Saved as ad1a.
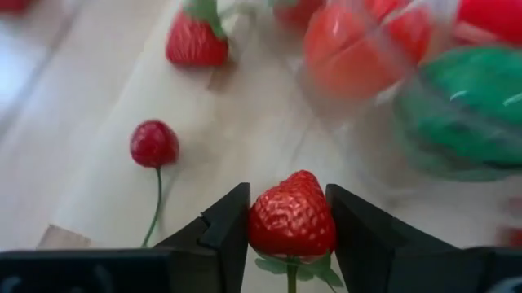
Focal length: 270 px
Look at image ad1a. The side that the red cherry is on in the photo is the left.
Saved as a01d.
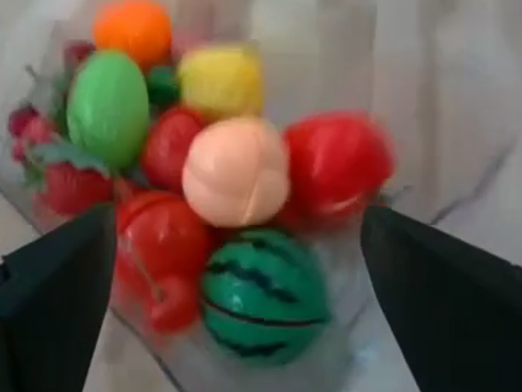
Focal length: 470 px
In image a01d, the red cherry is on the left.
